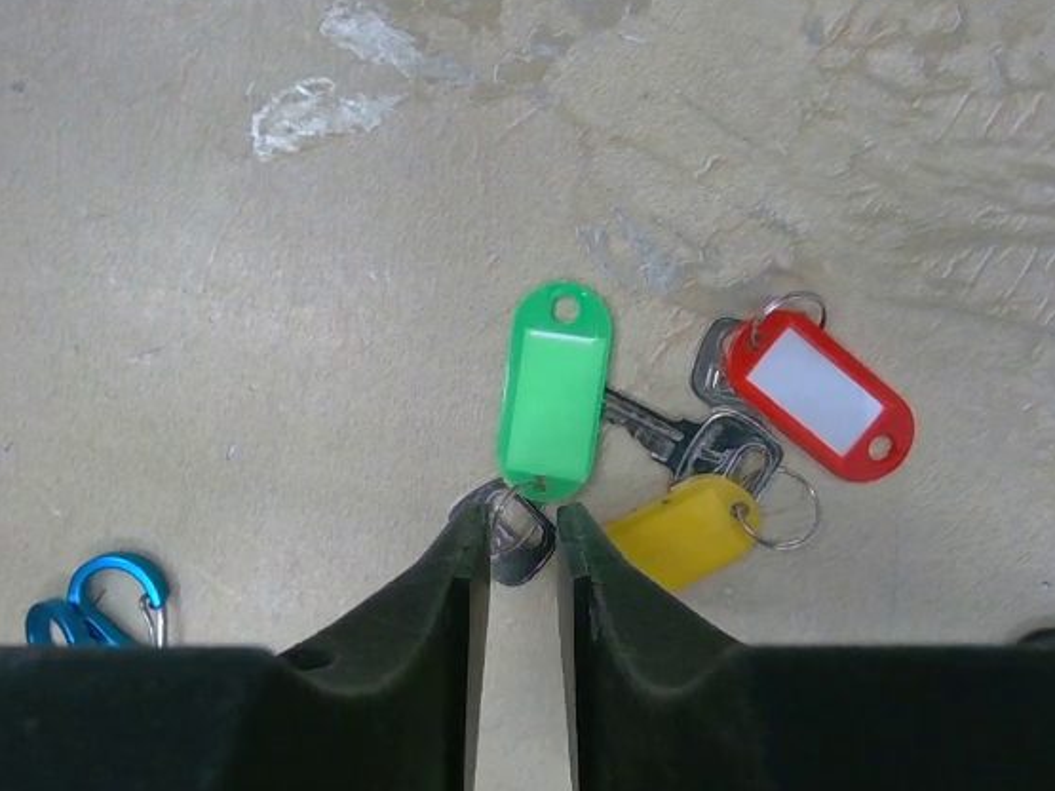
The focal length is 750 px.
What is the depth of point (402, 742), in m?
0.060
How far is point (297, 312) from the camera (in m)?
0.168
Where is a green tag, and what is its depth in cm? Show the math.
Location: (563, 324)
Edge pixels: (539, 498), (569, 283)
Apparent size = √((569 − 539)² + (498 − 283)²) = 217 px
Real size ≈ 4.8 cm
Distance = focal length × real size ÷ apparent size = 750 × 4.8 ÷ 217 = 16.6 cm
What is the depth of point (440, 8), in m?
0.155
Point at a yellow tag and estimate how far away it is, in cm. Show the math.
Location: (687, 535)
Edge pixels: (668, 494), (712, 572)
Apparent size = √((712 − 668)² + (572 − 494)²) = 90 px
Real size ≈ 2.1 cm
Distance = focal length × real size ÷ apparent size = 750 × 2.1 ÷ 90 = 17.5 cm
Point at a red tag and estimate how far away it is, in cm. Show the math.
Location: (795, 373)
Edge pixels: (741, 327), (898, 463)
Apparent size = √((898 − 741)² + (463 − 327)²) = 208 px
Real size ≈ 4.8 cm
Distance = focal length × real size ÷ apparent size = 750 × 4.8 ÷ 208 = 17.3 cm
